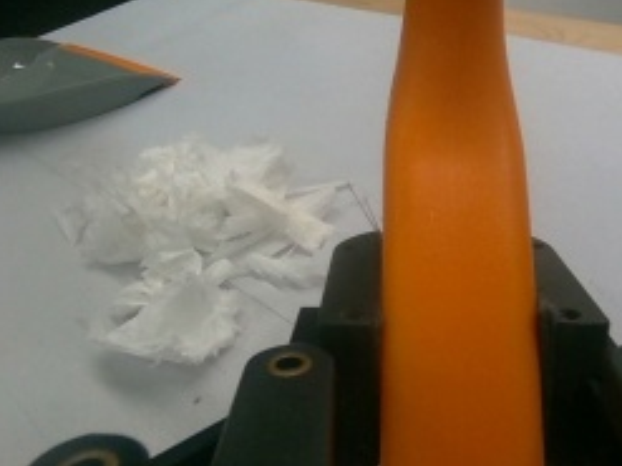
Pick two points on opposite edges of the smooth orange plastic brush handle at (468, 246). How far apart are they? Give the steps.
Real size ≈ 2.2 cm
Edges: (384, 246), (530, 246)
Size in the image = 530 − 384 = 146 px
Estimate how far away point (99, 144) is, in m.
0.365
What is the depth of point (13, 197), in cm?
32.8
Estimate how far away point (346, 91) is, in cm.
38.2
